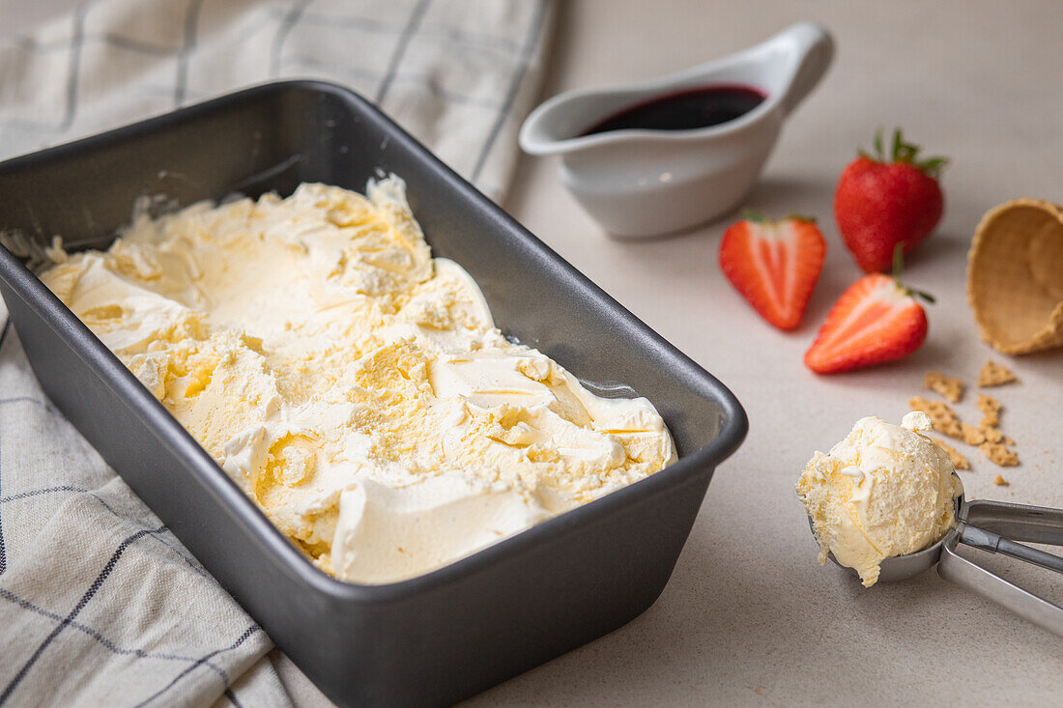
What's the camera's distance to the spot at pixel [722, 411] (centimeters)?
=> Around 48.3 centimeters
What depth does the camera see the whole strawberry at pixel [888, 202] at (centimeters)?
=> Around 62.9 centimeters
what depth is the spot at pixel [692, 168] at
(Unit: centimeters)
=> Around 64.5 centimeters
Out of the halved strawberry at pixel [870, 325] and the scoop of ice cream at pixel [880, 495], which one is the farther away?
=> The halved strawberry
